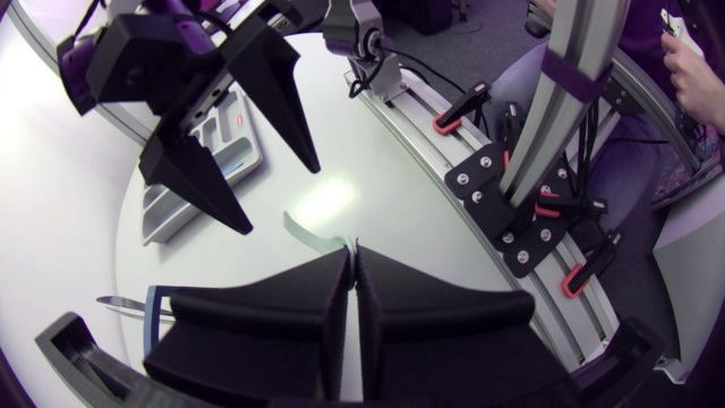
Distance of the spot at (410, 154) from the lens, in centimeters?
38.0 centimeters
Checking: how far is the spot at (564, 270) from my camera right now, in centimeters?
21.3 centimeters
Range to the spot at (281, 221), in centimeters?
40.0 centimeters
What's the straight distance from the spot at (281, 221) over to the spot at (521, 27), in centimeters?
207.1 centimeters
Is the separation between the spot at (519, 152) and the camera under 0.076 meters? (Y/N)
N
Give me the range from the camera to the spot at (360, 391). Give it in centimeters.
25.6 centimeters
